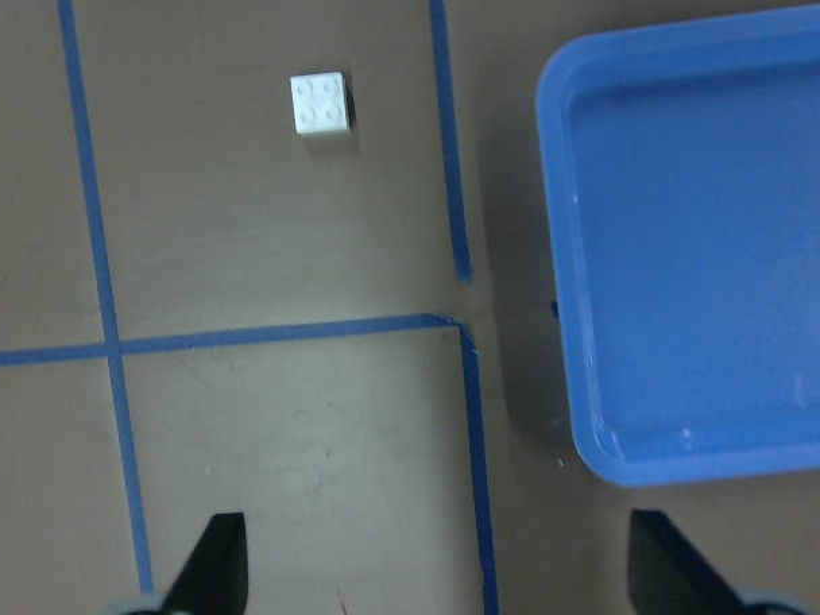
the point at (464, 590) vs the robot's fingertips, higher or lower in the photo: lower
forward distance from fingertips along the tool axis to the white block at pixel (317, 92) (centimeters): 25.0
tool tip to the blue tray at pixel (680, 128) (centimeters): 33.0
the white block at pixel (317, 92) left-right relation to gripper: left
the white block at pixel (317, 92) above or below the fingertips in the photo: above
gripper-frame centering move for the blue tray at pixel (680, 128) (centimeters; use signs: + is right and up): (16.7, 13.4)
